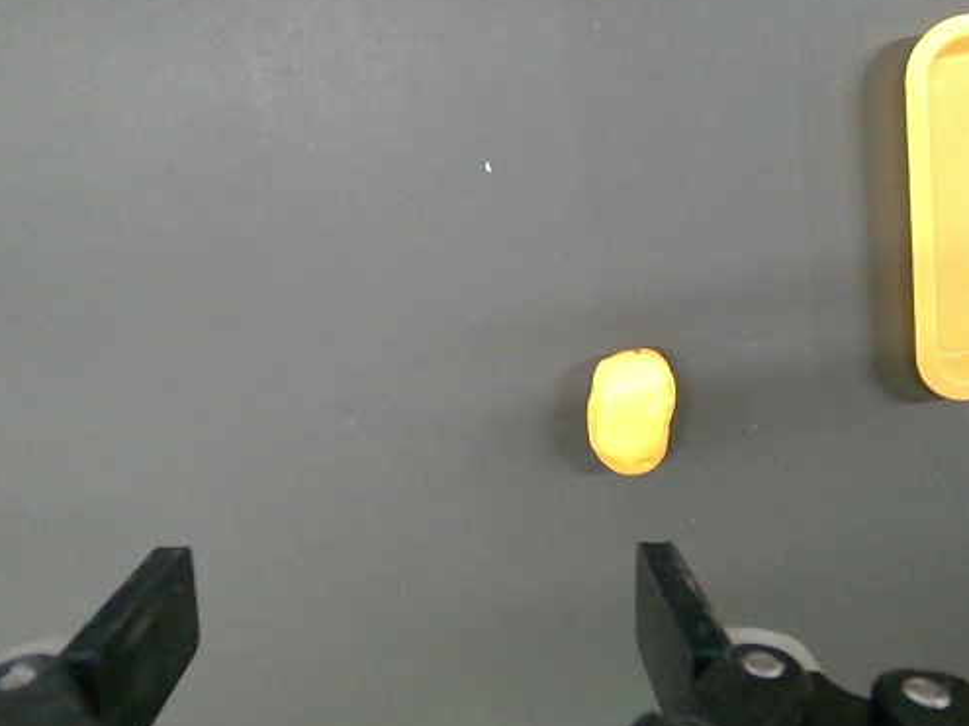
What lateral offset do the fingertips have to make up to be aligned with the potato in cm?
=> Right by 12.5cm
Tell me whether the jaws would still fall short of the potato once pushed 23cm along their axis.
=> Yes
